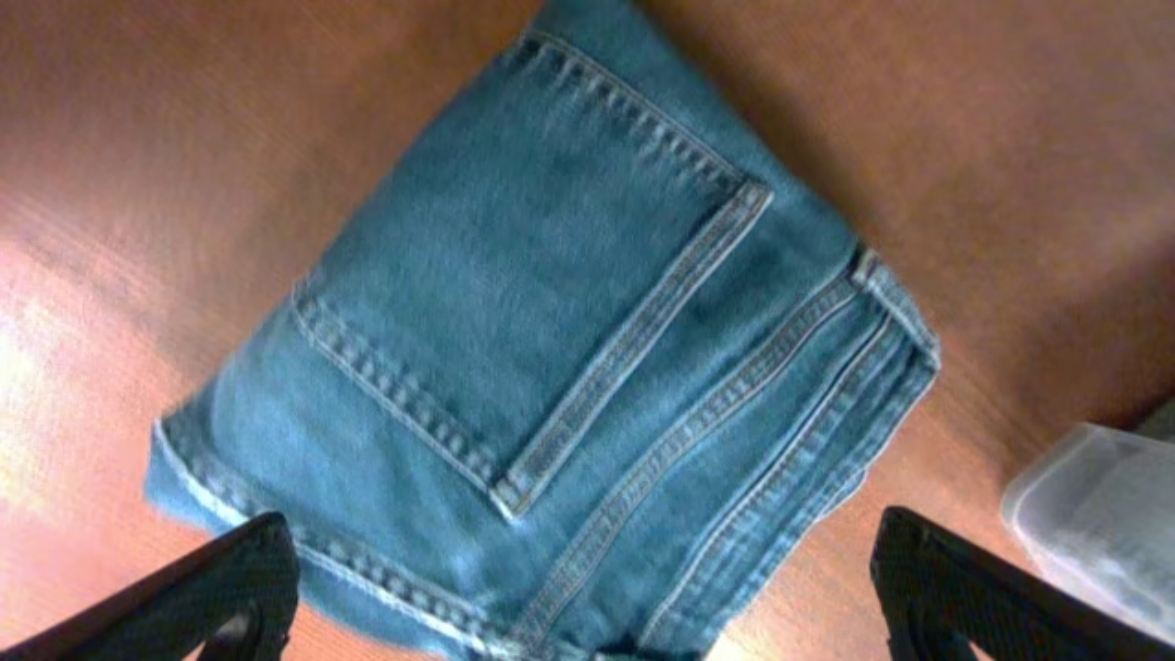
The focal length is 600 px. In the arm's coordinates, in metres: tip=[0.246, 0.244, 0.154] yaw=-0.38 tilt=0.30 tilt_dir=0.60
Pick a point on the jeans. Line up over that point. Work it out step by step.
Jeans: pixel (581, 377)
Going straight down, the gripper lands at: (529, 359)
Offset right in the picture ≈ 0.019 m
Offset up in the picture ≈ -0.007 m
Picture right, in the arm's axes = (cos(yaw), sin(yaw)) = (cos(-0.38), sin(-0.38)) = (0.929, -0.371)
Picture up, in the arm's axes = (-sin(yaw), cos(yaw)) = (0.371, 0.929)
Move = offset right × picture right + offset up × picture up = 0.019 × (0.929, -0.371) + (-0.007) × (0.371, 0.929) = (0.015, -0.014) m
New position = tip + move = (0.246, 0.244) + (0.015, -0.014) = (0.261, 0.230) m
Length of the move = √(0.015² + (-0.014)²) = 0.021 m
Lined up already (within 0.02 m)? 0.021 ≥ 0.02, so no
